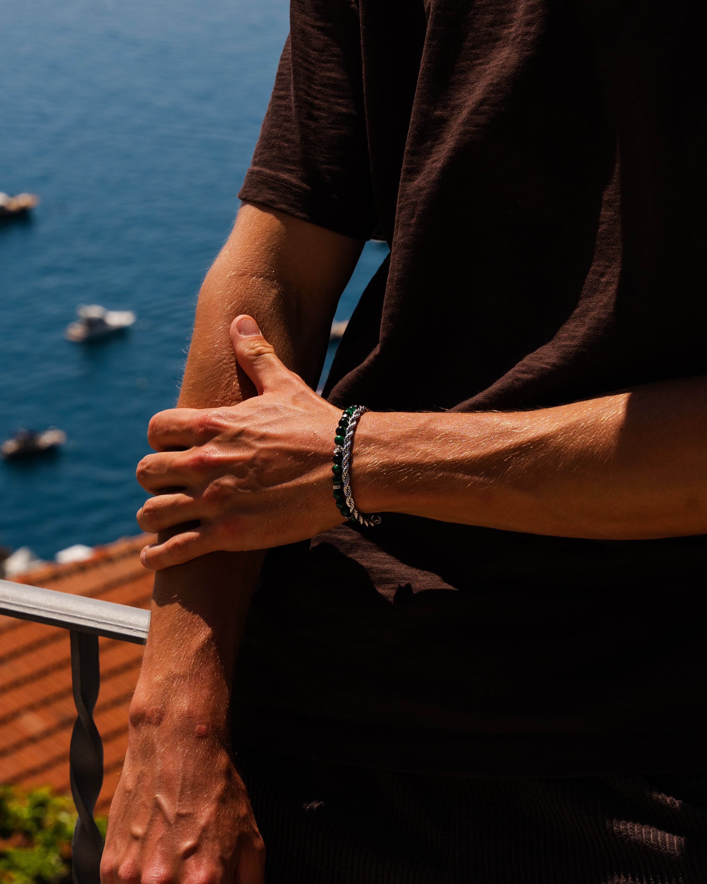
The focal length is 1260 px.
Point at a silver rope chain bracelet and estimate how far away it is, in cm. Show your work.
Pixel: (345, 467)
Edges: (345, 410), (351, 521)
Span in pixels = √((351 − 345)² + (521 − 410)²) = 111 px
True span ≈ 6.6 cm
Distance from the camera = focal length × true span ÷ span in pixels = 1260 × 6.6 ÷ 111 = 74.9 cm
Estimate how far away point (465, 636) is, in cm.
74.1
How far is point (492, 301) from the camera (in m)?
0.773
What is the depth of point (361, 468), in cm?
74.8
